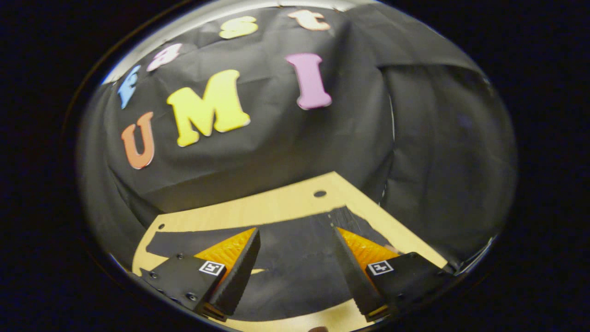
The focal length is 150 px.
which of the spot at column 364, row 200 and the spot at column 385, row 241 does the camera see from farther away The spot at column 364, row 200.
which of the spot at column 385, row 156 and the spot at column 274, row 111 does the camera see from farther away The spot at column 385, row 156.
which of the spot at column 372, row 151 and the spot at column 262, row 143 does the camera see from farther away The spot at column 372, row 151.
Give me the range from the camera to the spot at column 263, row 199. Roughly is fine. Around 26in.
